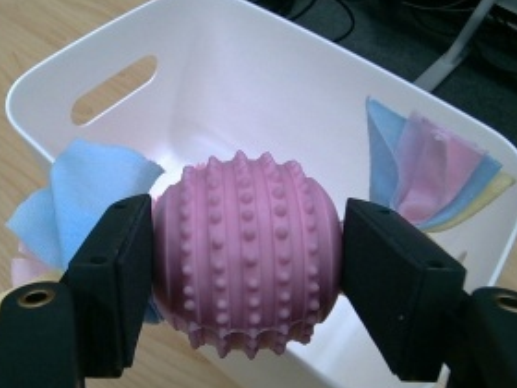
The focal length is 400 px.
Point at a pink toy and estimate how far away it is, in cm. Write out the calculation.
Location: (246, 252)
Edges: (156, 254), (340, 254)
Span in pixels = 340 - 156 = 184 px
Actual span ≈ 4.5 cm
Distance from the camera = focal length · actual span / span in pixels = 400 · 4.5 / 184 = 9.8 cm
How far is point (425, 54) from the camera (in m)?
1.544
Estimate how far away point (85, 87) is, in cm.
27.0
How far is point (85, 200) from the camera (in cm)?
13.0
